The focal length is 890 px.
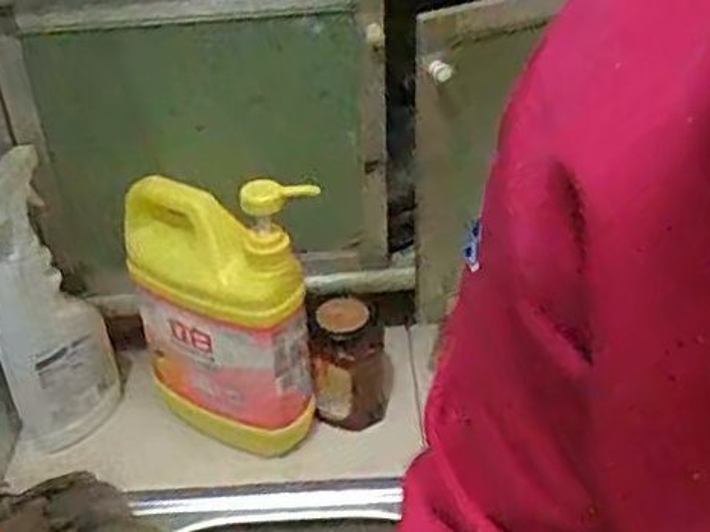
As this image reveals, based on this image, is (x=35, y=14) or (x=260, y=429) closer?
(x=35, y=14)

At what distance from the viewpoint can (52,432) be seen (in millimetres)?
736

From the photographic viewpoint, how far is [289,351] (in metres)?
0.673

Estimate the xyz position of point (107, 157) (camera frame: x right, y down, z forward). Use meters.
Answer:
(-0.196, -0.086, 0.706)

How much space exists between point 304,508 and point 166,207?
0.254m

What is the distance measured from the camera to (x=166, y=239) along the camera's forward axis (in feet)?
2.140

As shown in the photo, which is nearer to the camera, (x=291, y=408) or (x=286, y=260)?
(x=286, y=260)

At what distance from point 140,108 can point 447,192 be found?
0.799 ft

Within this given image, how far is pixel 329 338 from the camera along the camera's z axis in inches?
27.84

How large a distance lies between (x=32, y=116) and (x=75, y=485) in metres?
0.282

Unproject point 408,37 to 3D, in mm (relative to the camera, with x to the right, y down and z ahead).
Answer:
(39, -169, 663)

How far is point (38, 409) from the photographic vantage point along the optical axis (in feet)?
2.330

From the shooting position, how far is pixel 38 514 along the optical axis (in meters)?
0.659

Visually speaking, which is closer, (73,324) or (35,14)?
(35,14)

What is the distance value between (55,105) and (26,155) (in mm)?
43

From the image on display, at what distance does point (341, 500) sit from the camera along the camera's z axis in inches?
27.30

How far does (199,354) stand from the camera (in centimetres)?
68.8

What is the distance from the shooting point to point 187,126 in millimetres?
715

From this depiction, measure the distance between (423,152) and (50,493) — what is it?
37.8 centimetres

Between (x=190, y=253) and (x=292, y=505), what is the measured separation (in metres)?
0.212

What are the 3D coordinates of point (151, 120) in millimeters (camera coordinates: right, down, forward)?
(-160, -114, 698)
